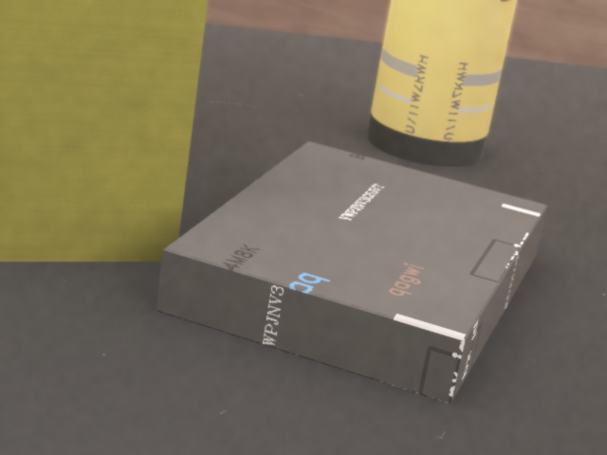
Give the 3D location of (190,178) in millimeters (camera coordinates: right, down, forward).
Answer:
(-56, -24, 651)

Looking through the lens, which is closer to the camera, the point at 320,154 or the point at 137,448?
the point at 137,448

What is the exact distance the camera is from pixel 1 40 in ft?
1.63

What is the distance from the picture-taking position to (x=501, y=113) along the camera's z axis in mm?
835

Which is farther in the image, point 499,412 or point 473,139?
point 473,139

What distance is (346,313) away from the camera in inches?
19.09

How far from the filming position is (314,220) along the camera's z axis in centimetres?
55.2

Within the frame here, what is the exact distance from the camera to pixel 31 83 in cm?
50.8

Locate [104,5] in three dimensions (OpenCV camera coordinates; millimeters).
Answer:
(-76, -85, 504)

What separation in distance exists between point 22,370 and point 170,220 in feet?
0.37

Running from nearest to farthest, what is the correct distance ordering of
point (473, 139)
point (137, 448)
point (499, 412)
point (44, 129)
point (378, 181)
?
1. point (137, 448)
2. point (499, 412)
3. point (44, 129)
4. point (378, 181)
5. point (473, 139)

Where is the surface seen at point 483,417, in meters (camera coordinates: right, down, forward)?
(0.065, 0.069, 0.477)

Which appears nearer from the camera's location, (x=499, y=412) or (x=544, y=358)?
(x=499, y=412)

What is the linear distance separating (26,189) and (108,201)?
34 mm

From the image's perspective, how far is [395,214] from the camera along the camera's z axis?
1.877 ft

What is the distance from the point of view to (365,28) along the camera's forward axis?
3195mm

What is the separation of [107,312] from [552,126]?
40.5cm

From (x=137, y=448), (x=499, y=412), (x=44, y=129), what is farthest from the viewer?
(x=44, y=129)

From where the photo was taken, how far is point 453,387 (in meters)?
0.48

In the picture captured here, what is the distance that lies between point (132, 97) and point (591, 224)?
27.0cm

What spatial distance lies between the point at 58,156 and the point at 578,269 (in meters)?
0.25

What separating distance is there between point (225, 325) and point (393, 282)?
0.07 meters

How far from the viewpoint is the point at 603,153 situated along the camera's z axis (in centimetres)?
79.1
